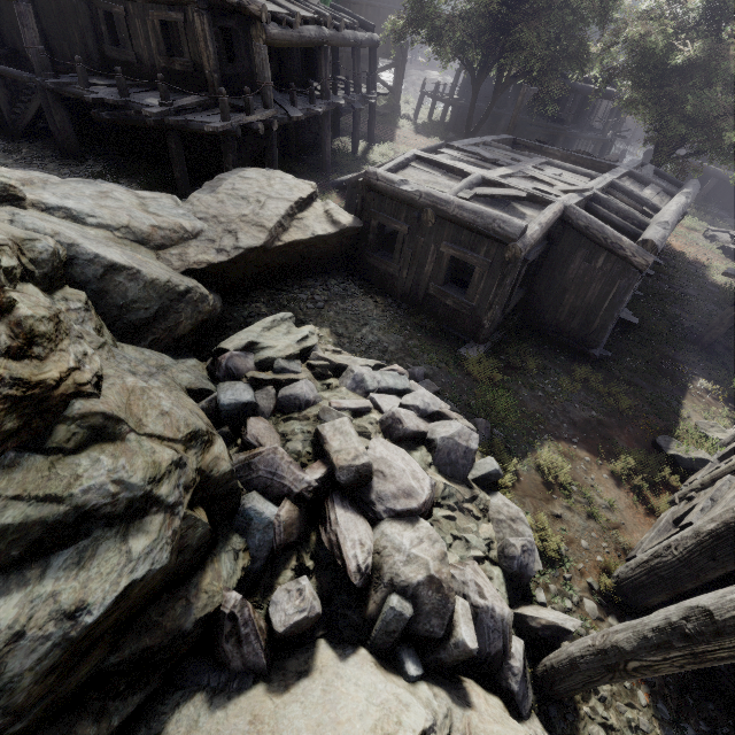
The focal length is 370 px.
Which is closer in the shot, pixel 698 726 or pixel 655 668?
pixel 655 668

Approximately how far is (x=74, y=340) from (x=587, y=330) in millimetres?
10937

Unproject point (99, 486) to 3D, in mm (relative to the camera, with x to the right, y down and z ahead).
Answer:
(-2052, 910, 2812)

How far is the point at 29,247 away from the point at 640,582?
9.38 meters

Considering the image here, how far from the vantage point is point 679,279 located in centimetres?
1605

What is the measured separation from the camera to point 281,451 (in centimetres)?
481

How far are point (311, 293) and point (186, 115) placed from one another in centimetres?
724

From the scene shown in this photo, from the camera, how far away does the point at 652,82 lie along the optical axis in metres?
16.0

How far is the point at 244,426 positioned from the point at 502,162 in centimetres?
1119

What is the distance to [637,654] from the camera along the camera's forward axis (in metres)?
3.43

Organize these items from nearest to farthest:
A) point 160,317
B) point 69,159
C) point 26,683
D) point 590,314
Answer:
point 26,683 → point 160,317 → point 590,314 → point 69,159

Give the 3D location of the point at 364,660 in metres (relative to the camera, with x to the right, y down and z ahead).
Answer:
(-0.03, 3.17, 3.97)

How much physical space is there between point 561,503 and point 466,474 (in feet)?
6.88

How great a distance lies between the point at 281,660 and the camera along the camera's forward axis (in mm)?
3918

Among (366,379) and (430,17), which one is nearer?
(366,379)

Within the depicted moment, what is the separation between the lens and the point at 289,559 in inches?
179

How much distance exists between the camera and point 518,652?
4.42m

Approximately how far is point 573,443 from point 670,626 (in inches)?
199

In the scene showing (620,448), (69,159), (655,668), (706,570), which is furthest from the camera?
(69,159)

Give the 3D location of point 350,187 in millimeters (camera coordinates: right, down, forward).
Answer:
(-578, -6239, 12758)

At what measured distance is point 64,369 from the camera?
119 inches

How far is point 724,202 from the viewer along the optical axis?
24766 millimetres

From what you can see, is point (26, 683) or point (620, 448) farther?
point (620, 448)
